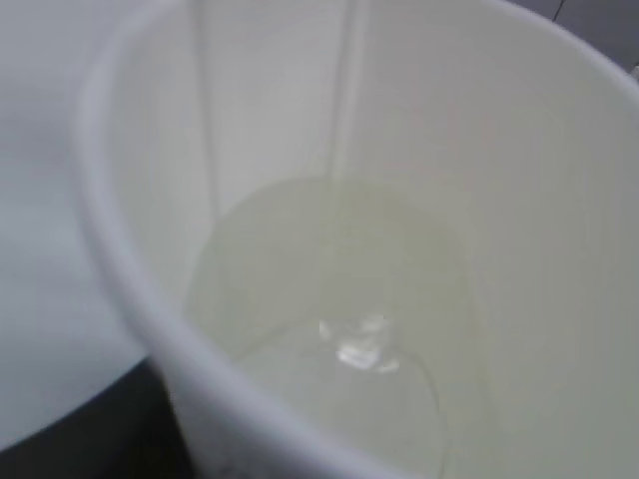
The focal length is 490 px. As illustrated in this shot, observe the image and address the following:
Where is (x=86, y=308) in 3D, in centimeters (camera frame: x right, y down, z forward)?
(-9.1, 3.3, 19.2)

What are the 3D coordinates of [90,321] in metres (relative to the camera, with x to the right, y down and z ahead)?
(-0.087, 0.038, 0.189)

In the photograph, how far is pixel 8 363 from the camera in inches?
6.80

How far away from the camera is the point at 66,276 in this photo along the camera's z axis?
201 millimetres

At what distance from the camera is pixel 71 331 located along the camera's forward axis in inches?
7.27

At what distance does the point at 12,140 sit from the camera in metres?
0.25

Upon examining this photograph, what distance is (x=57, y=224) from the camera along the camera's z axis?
8.68 inches

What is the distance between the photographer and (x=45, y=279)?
0.20 meters

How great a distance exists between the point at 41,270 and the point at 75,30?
8.51 inches

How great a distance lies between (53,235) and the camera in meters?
0.22

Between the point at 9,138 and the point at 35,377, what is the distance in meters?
0.14

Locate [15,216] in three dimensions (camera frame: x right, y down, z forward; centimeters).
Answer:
(-13.5, -0.3, 22.0)

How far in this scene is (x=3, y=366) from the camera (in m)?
0.17

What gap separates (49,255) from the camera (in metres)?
0.21
